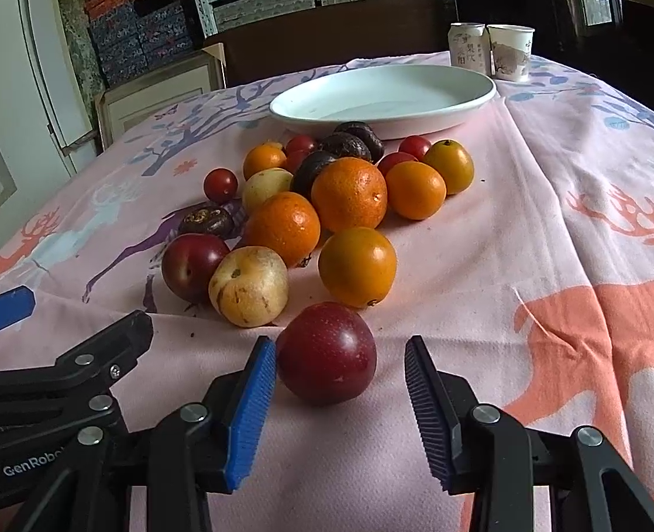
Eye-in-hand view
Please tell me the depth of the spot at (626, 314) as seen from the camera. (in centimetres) 12.8 centimetres
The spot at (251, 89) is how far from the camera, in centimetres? 63.3 centimetres
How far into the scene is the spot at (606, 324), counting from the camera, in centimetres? 12.8 centimetres
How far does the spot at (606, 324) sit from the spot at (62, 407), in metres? 0.212 metres
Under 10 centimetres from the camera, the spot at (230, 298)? no
